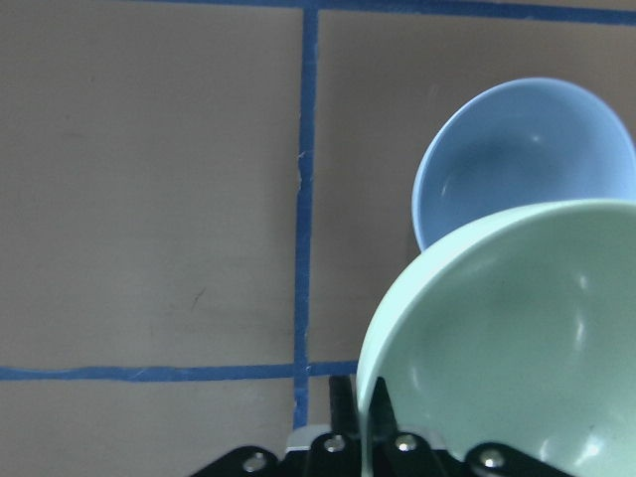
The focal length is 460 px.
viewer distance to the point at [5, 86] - 28 centimetres
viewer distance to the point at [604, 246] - 16 centimetres
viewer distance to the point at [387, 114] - 30 centimetres
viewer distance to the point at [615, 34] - 31 centimetres
